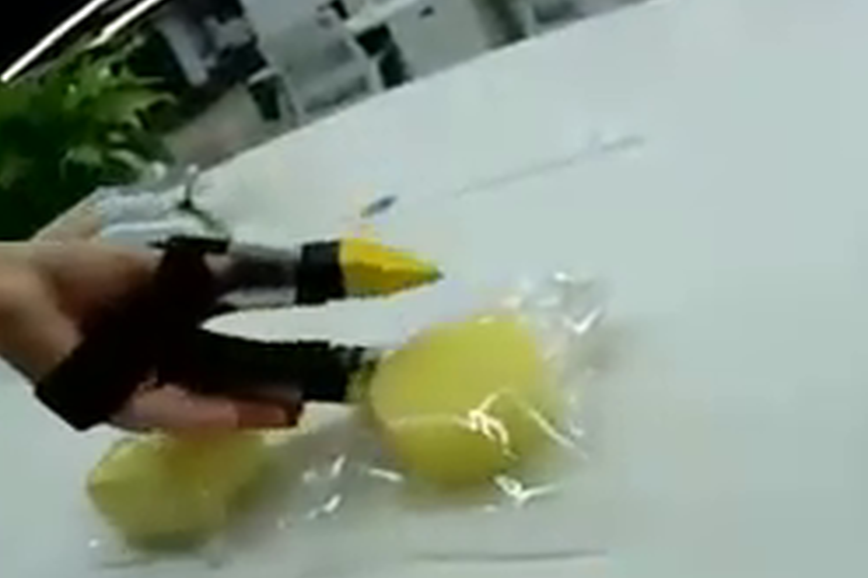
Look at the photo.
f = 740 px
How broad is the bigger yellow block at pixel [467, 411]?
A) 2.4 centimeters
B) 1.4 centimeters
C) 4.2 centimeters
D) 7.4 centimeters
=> D
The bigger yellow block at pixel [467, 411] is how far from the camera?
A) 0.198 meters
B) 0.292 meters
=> B
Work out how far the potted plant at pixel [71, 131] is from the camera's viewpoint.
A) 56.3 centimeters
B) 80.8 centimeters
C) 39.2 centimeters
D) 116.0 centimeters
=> B
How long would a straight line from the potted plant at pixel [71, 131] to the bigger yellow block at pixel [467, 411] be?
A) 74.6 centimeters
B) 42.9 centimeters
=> A
